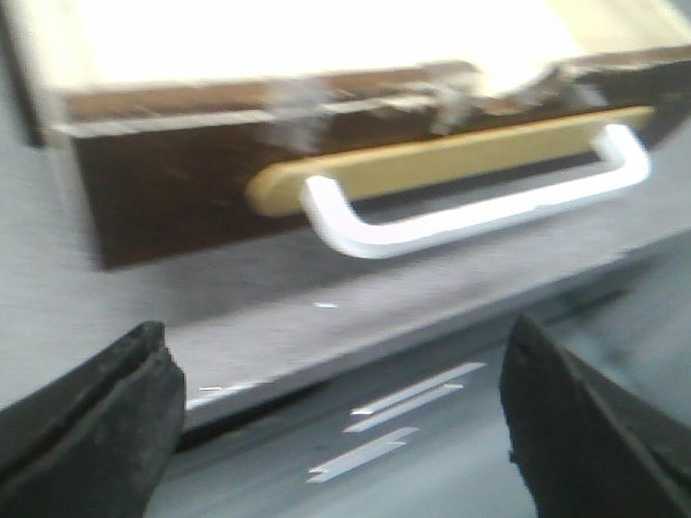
> Tell me how far into the scene the drawer seen at (173, 186) sits, measured from the camera. Roughly is fine.
175 mm
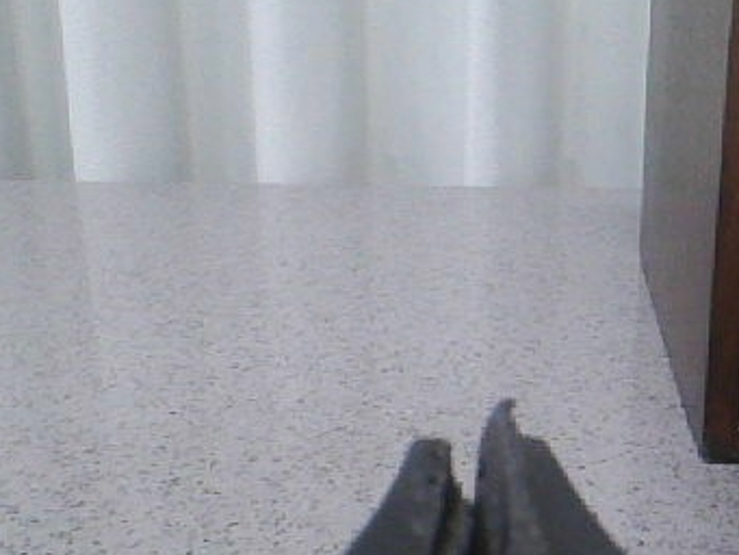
> Tell me how far into the scene the box seen at (701, 148) sits, measured from the camera. Roughly is fine.
379 mm
